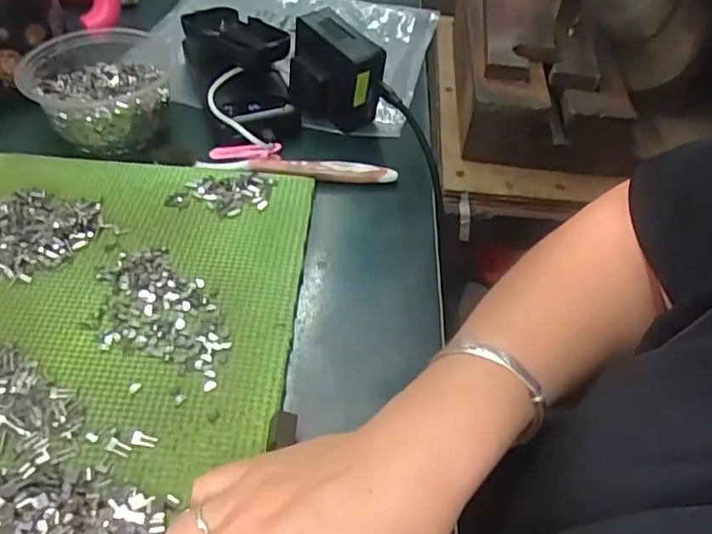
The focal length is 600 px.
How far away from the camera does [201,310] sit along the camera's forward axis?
1.197 feet

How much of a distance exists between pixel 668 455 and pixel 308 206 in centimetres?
29.7

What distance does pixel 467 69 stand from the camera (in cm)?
53.7

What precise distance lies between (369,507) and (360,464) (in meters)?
0.021

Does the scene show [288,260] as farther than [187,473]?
Yes

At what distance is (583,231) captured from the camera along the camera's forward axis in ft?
1.102

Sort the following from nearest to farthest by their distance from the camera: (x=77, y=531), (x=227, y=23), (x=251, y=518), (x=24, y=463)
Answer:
1. (x=251, y=518)
2. (x=77, y=531)
3. (x=24, y=463)
4. (x=227, y=23)

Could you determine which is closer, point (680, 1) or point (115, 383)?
point (115, 383)

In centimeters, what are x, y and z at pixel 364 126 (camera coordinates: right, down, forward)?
(0.7, -12.2, 52.2)

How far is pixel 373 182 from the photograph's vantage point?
1.540 ft

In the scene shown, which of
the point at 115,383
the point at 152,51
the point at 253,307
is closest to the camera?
the point at 115,383

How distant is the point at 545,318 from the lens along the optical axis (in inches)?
12.16

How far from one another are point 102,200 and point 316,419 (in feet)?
0.742

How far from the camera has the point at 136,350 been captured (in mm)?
345

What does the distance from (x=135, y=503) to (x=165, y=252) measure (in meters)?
0.170

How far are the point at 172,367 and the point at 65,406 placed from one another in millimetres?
57

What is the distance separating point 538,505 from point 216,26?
49.7cm

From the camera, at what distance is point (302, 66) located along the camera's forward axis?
50.1 cm

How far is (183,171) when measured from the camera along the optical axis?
0.457 meters

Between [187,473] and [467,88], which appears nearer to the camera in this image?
[187,473]

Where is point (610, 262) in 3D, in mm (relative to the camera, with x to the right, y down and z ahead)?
(131, -2, 310)

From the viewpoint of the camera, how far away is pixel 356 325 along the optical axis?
379 millimetres

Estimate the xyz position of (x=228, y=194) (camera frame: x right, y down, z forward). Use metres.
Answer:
(-0.093, -0.052, 0.435)
